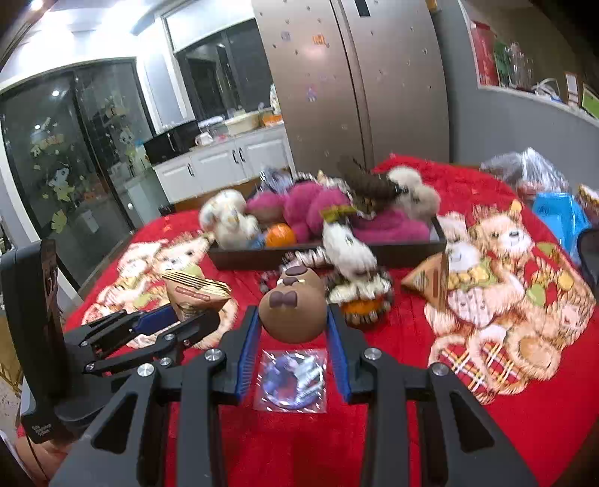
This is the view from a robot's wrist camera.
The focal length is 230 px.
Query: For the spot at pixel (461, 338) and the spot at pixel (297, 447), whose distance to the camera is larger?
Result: The spot at pixel (461, 338)
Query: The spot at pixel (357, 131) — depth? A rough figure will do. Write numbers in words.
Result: One thousand forty millimetres
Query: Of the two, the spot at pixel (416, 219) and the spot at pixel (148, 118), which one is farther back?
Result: The spot at pixel (148, 118)
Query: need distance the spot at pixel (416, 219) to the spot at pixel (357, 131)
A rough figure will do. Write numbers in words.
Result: Nine hundred seventy-six millimetres
